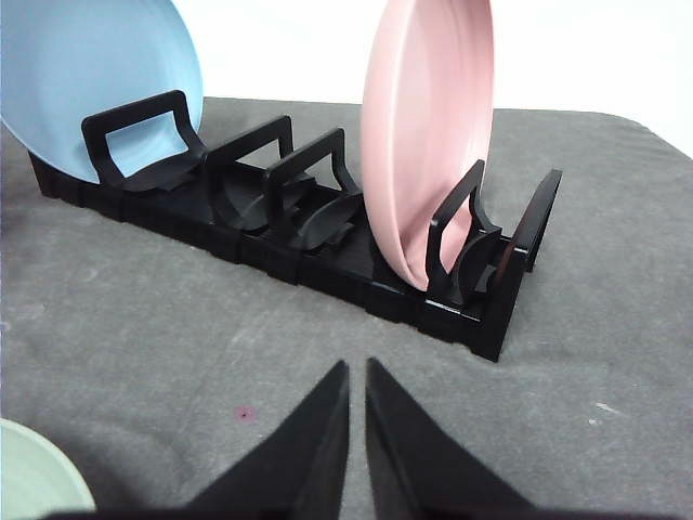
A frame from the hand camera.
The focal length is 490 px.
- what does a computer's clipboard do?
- it temporarily holds stuff you've copied or cut so you can paste it somewhere else.
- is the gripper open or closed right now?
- it looks closed, or very nearly so.
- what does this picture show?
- a black rack holding a pink plate and a light blue plate on a grey surface, with part of a pale green round item at the lower left and dark gripper fingers at the bottom.
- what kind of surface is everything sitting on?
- a mottled grey tabletop
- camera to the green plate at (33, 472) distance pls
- 20.2 cm
